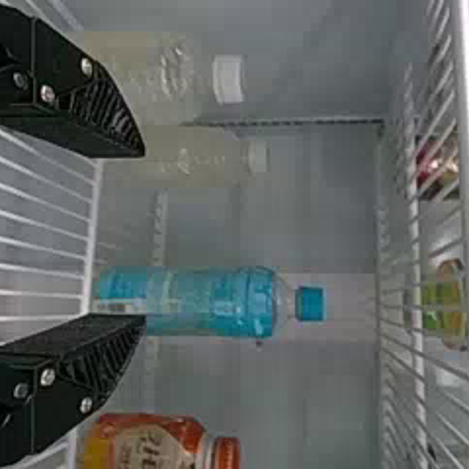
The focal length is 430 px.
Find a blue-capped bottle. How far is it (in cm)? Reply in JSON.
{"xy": [208, 301], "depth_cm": 35.9}
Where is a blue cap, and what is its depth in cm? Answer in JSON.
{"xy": [309, 294], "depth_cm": 37.2}
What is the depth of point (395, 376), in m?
0.439
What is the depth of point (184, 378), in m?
0.526
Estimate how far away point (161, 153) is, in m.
0.389
